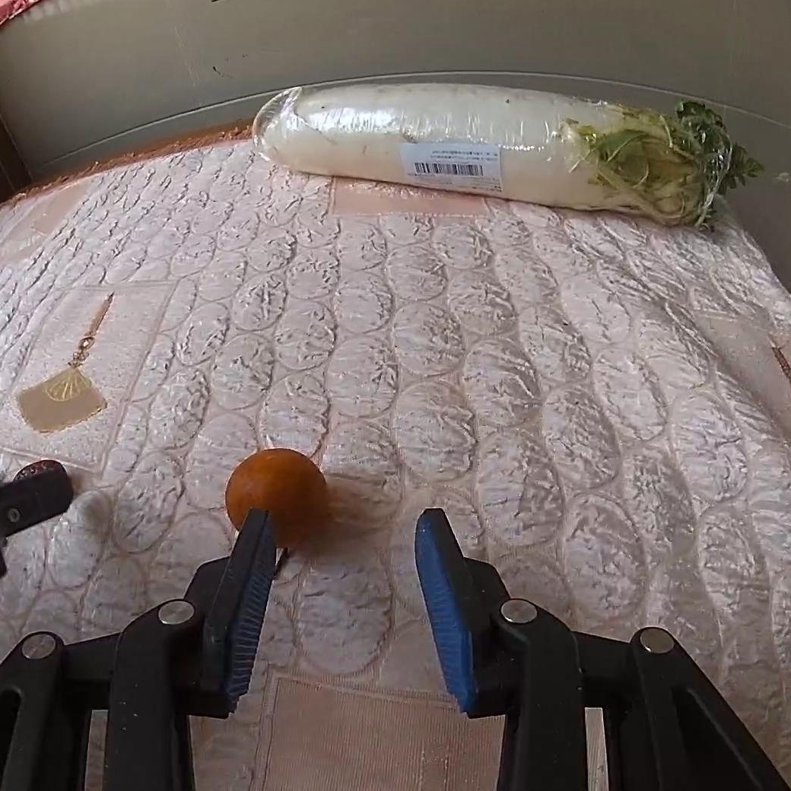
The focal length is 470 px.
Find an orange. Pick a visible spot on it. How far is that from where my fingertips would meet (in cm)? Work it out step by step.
Where the fingertips would meet: pixel (340, 534), depth ≈ 12.9 cm
Orange: pixel (277, 485), depth ≈ 13.7 cm
Forward = object depth - fingertip depth = 13.7 - 12.9 = 0.8 cm
Right of the fingertips ≈ -1.8 cm
Down from the fingertips ≈ -1.3 cm
Total distance = sqrt(forward^2 + right^2 + down^2) = sqrt(0.8^2 + (-1.8)^2 + (-1.3)^2) = 2.4 cm
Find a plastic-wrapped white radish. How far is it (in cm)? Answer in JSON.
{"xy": [487, 150], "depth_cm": 22.2}
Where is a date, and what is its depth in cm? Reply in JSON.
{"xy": [42, 471], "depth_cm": 15.8}
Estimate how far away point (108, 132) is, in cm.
59.6
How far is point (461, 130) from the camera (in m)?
0.223
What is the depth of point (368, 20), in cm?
44.9
